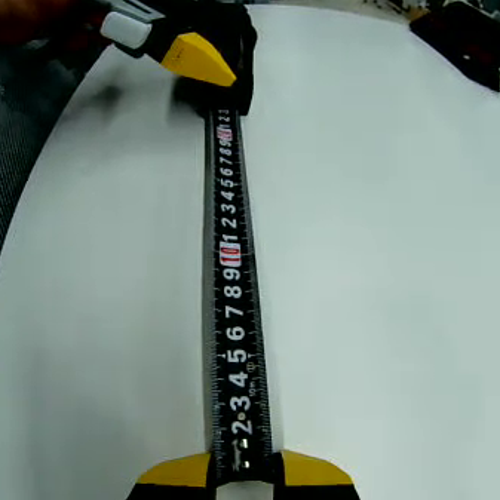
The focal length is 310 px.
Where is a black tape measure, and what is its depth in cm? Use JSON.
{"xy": [236, 365], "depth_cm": 12.2}
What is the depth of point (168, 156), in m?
0.191
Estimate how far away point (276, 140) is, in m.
0.195
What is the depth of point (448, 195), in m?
0.180
